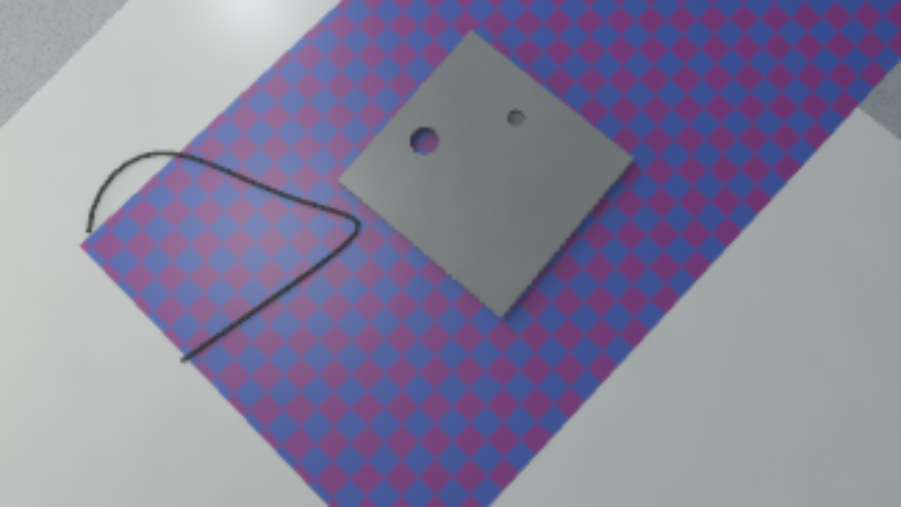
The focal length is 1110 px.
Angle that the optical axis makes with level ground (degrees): 80
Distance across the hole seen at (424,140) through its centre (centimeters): 2.6
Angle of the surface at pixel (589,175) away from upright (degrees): 90
